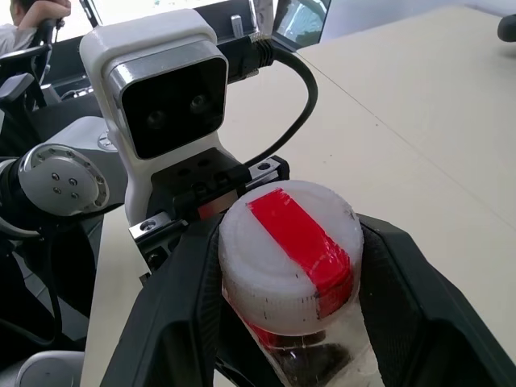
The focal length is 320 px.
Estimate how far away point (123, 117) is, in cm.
11.0
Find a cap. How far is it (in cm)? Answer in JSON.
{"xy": [289, 244], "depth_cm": 8.0}
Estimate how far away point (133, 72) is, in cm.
10.2
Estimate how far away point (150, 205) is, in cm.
15.2
